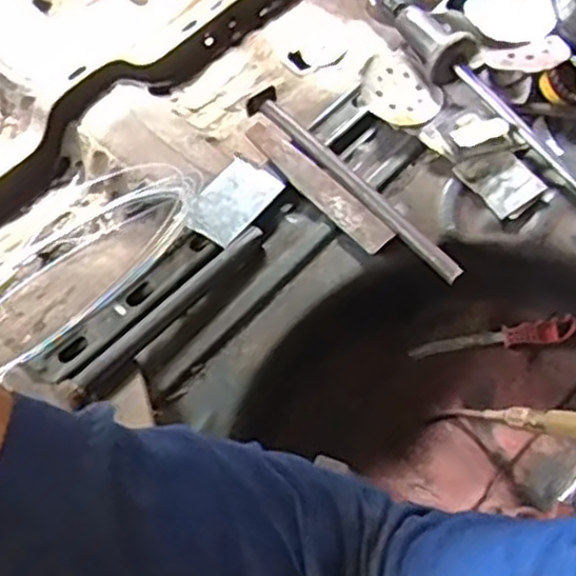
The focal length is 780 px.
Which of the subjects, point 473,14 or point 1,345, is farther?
point 1,345

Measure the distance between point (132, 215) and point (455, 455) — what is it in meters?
0.66

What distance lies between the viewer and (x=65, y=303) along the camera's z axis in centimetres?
124.1

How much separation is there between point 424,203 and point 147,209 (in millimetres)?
500

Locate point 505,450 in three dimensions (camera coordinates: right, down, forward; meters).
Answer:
(0.263, 0.195, 0.940)

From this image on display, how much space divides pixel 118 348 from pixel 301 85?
27.18 inches

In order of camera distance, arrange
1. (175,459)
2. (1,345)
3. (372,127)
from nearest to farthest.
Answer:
(175,459) < (372,127) < (1,345)

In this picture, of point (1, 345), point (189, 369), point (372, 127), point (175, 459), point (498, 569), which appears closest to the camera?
point (498, 569)

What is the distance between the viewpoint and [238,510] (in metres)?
0.35

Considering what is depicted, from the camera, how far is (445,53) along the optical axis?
1.01 meters

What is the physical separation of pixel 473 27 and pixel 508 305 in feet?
1.27

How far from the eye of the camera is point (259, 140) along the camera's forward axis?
103.2cm

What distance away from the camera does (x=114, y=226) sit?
51.67 inches

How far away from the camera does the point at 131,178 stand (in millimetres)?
1291

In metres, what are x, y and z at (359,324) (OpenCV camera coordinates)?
(0.098, 0.050, 1.067)

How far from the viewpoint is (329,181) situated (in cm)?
98.0

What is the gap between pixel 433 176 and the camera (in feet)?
3.27

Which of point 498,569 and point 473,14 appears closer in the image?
point 498,569

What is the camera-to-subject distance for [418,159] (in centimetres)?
101.2

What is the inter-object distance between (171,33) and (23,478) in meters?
1.30

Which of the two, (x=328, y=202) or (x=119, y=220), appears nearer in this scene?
(x=328, y=202)

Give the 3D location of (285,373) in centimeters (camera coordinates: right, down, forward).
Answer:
(-0.2, 11.6, 108.3)

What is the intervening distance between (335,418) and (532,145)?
440mm
